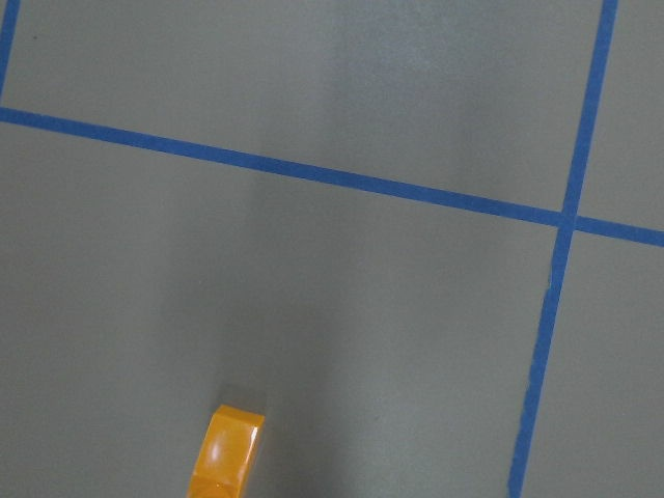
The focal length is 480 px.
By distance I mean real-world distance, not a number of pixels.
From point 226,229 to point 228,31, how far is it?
0.439 feet

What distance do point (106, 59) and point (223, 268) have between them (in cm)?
16.4

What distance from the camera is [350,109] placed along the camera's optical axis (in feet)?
1.05

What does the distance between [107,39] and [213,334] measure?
0.21 meters

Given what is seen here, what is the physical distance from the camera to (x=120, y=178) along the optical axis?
0.33 meters

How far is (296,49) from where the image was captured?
12.68 inches

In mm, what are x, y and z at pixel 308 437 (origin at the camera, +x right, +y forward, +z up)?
(-16, 321, -127)

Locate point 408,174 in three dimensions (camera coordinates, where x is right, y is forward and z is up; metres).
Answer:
(0.050, 0.319, 0.048)

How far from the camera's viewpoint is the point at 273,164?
32.2 centimetres

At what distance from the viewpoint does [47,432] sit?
326 mm

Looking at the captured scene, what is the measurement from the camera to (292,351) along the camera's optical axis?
1.054 ft

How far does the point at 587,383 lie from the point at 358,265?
16.9 centimetres

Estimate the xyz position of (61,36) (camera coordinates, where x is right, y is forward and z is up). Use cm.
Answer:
(-18.6, 32.8, 14.5)

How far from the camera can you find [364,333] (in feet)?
1.05

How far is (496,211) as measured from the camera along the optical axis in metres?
0.32

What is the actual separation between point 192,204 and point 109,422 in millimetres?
158

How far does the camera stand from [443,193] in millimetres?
318

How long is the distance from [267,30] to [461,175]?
0.533ft
